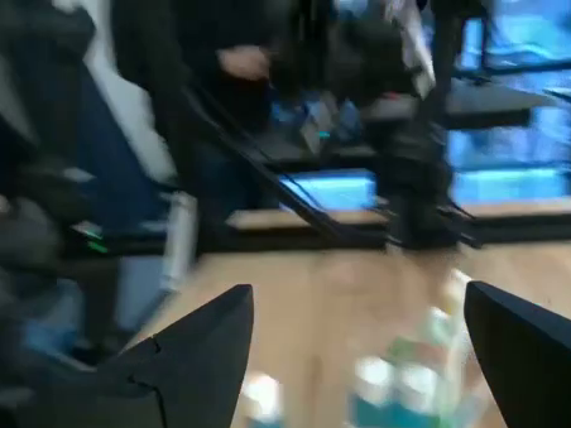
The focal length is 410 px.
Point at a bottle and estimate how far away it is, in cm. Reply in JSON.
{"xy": [262, 386], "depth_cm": 27.2}
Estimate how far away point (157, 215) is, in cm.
322.8
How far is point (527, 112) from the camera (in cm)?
94.8
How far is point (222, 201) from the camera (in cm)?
70.2
